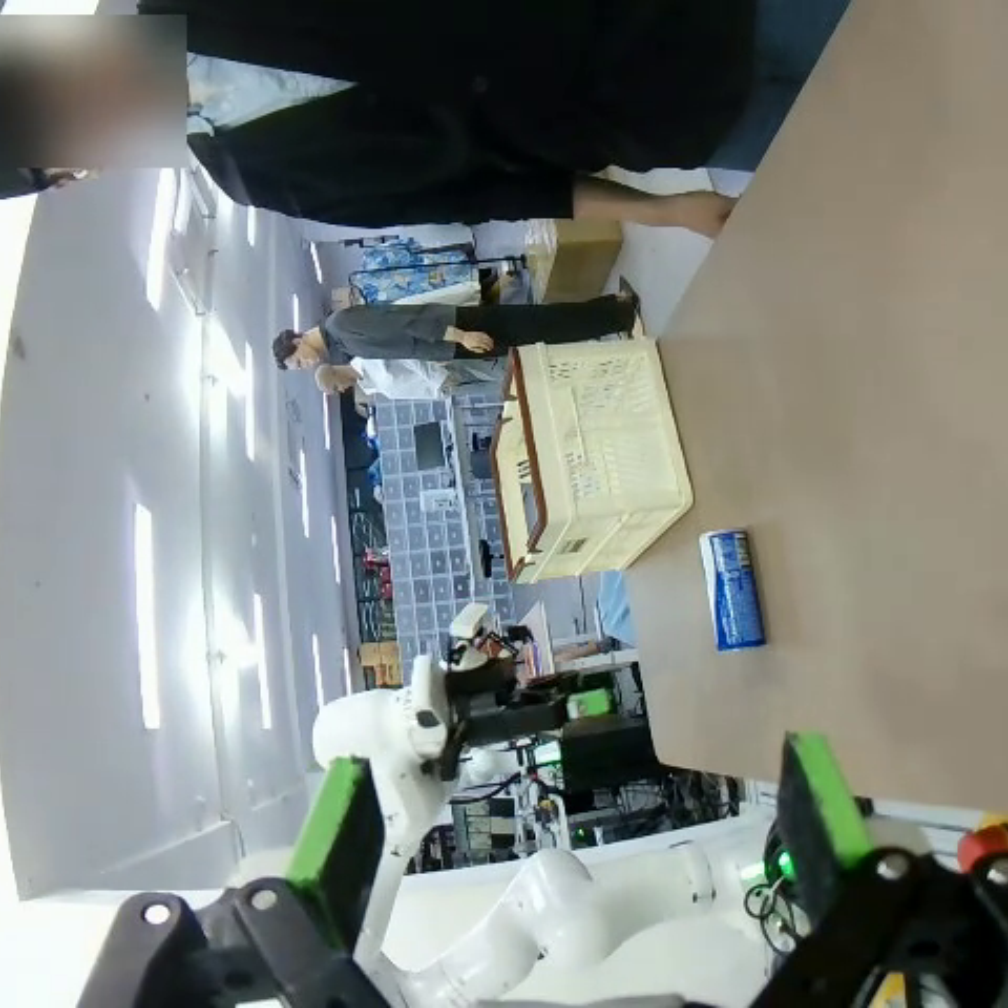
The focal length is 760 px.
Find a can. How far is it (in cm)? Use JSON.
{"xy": [727, 557], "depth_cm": 80.6}
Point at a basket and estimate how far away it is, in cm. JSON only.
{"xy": [589, 456], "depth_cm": 93.9}
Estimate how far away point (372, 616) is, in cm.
576.9
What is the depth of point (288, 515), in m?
5.653
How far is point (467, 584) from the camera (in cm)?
581.7
